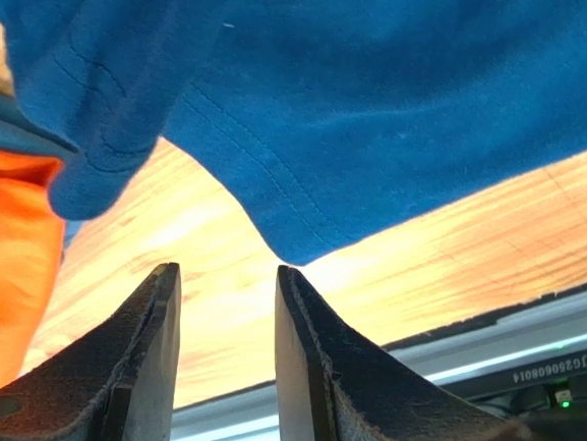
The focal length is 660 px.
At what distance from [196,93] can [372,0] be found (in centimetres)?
5.8

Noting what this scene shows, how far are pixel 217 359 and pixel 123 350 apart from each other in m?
0.251

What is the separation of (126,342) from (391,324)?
0.704ft

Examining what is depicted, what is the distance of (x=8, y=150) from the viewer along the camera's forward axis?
0.609ft

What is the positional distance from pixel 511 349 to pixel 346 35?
20.4 centimetres

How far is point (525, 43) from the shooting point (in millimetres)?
154

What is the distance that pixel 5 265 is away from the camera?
0.200 meters

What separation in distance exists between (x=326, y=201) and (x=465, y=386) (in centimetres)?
17.1

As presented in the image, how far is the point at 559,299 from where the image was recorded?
0.932ft

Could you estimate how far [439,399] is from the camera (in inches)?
3.04

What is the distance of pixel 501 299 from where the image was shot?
0.274m

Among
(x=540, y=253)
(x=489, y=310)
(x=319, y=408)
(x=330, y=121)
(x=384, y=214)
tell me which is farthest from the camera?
(x=489, y=310)

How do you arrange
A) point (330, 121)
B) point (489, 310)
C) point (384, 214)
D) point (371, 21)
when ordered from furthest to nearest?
point (489, 310) > point (384, 214) > point (330, 121) > point (371, 21)

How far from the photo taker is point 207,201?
23.1cm

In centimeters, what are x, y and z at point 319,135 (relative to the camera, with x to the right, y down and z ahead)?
(0.7, -2.4, 18.6)

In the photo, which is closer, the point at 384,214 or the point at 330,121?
the point at 330,121

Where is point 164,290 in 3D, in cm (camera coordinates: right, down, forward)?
(-2.4, 1.3, 12.0)

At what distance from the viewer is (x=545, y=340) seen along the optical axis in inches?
12.01

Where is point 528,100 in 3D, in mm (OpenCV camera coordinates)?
(58, -30, 169)

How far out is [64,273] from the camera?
0.277 meters

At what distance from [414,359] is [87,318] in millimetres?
157

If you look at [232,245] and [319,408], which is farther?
[232,245]

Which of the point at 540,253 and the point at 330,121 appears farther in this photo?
the point at 540,253
